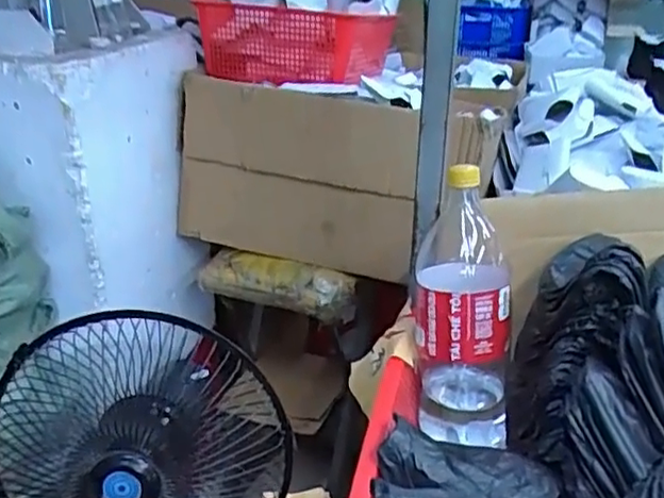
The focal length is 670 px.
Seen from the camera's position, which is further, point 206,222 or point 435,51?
point 206,222

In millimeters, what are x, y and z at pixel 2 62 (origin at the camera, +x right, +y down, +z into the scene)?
(-509, -289, 1033)

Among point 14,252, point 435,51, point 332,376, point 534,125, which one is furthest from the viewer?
point 332,376

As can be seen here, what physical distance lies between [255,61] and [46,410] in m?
1.044

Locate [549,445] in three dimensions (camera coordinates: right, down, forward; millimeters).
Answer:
(188, 170, 577)

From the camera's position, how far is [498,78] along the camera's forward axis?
1.779 metres

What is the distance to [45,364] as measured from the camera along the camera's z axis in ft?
1.559

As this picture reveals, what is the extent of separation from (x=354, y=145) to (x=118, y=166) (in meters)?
0.439

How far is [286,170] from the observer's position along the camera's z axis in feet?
4.161

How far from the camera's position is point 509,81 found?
1.802 metres

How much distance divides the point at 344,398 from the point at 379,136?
1.858 ft

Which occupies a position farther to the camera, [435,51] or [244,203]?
[244,203]

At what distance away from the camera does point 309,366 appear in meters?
1.712

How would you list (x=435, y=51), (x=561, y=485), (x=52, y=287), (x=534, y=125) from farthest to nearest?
(x=534, y=125) > (x=52, y=287) > (x=435, y=51) > (x=561, y=485)

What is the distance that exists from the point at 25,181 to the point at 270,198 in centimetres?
43.9

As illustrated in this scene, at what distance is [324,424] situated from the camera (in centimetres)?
141.1

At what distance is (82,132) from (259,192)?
34.2cm

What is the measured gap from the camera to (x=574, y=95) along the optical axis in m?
1.459

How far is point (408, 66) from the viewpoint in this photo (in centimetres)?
202.1

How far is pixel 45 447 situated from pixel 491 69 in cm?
162.2

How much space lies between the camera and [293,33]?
4.434 feet

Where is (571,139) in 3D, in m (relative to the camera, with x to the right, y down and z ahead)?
(0.478, -0.217, 1.330)

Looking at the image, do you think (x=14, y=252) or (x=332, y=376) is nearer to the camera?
(x=14, y=252)
